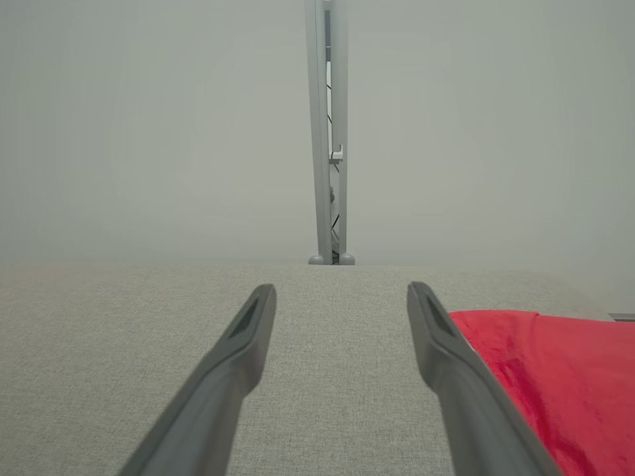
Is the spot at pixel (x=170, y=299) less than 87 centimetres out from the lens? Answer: Yes
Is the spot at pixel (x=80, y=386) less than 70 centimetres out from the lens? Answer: Yes
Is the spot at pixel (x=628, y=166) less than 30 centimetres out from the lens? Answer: No
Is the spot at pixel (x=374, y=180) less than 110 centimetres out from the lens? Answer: Yes
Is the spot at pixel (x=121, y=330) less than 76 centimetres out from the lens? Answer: Yes
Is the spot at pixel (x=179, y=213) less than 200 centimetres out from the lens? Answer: Yes
